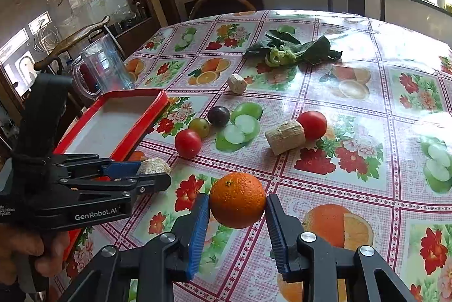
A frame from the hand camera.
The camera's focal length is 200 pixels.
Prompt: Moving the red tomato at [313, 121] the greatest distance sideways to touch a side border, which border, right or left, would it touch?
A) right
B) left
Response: B

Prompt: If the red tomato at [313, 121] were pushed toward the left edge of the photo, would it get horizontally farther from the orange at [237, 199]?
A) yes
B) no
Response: B

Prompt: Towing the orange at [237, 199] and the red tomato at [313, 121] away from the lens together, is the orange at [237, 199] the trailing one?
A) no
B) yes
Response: B

